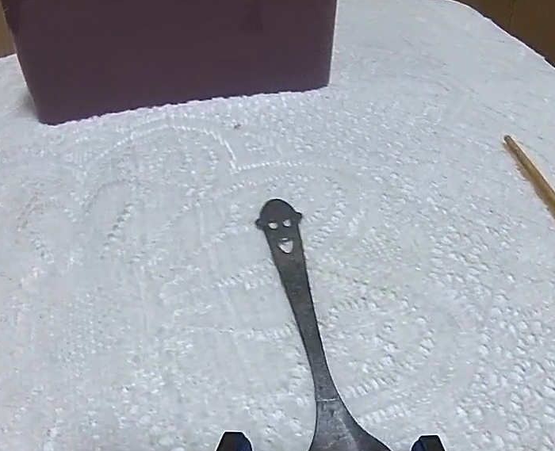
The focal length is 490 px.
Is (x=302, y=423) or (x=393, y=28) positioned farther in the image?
(x=393, y=28)

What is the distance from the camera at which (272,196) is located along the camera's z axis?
0.205 metres

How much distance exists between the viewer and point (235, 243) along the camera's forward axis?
18.5 cm

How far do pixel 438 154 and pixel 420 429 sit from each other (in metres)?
0.143

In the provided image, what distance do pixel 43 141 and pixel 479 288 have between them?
9.34 inches

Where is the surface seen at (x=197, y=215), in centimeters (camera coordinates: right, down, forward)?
(-3.2, -0.5, 19.8)

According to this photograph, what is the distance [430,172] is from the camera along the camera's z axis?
0.218 metres

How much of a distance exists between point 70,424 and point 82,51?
0.198 metres

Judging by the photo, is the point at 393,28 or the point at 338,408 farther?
the point at 393,28

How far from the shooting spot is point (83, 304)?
0.166 m

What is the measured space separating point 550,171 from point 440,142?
2.33 inches

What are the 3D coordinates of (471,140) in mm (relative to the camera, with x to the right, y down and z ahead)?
(99, -47, 239)

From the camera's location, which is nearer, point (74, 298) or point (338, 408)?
point (338, 408)

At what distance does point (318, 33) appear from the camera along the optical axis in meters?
0.258

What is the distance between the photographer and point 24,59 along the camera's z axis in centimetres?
24.2

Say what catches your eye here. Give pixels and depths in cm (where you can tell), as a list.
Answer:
- white lace cloth (9, 297)
- metal spoon (318, 385): 13.8 cm
- maroon utensil holder (175, 11): 23.7 cm

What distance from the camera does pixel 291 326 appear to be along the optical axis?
0.155 meters

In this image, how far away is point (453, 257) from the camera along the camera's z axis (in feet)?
0.581
